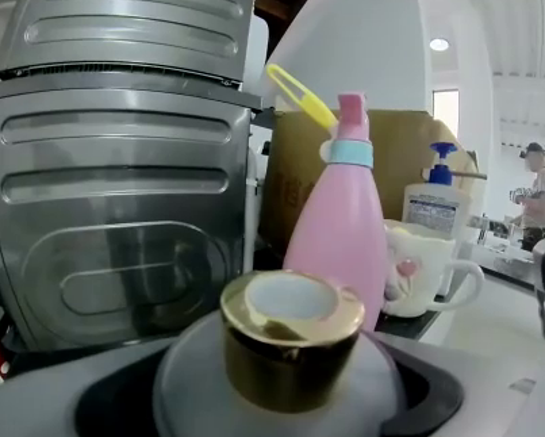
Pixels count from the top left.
What's the distance between point 118,111 and point 363,255?
[1] 204 millimeters
[2] 399 millimeters
[2]
How far back is point 112,226 relative to point 363,255, as seen by the camera?
[1] 641 millimeters
[2] 177 millimeters
[3] 1218 millimeters
[4] 337 millimeters
[2]
What is the distance between the camera and point 126,85?
[1] 269 millimeters
[2] 166 millimeters
[1]
